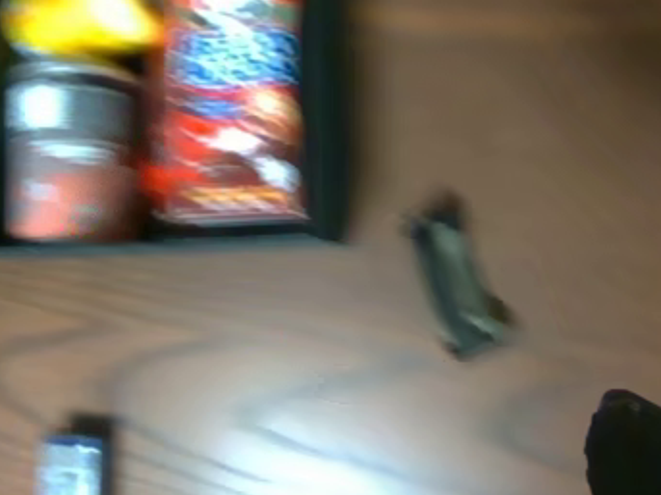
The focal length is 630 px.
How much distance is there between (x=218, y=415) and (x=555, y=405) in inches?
7.41

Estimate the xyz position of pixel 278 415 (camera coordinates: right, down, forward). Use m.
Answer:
(-0.031, 0.097, 0.368)

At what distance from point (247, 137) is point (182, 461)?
0.210 metres

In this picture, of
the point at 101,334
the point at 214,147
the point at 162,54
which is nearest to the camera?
the point at 214,147

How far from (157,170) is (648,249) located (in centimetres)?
26.6

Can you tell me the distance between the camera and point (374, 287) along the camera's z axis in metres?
0.359

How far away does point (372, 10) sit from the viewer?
0.366 metres

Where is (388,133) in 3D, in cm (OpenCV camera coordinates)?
(3.3, -6.6, 36.1)

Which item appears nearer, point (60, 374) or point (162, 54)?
point (162, 54)

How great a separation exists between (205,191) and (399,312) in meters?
0.134

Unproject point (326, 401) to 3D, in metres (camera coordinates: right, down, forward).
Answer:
(-0.003, 0.087, 0.363)

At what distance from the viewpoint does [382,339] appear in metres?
0.357

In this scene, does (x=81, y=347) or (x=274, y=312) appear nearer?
(x=274, y=312)

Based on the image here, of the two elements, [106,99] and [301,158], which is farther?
[106,99]

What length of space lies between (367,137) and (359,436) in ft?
0.556

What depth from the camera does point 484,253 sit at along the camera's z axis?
0.348m

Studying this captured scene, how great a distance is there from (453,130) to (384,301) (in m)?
0.104

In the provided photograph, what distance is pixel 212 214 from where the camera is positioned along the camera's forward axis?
287 mm

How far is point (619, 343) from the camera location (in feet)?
1.091

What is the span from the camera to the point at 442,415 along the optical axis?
0.349m

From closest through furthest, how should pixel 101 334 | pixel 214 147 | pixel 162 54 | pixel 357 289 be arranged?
pixel 214 147 < pixel 162 54 < pixel 357 289 < pixel 101 334

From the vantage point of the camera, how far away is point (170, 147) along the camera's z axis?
0.975ft

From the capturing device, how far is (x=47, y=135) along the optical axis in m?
0.328
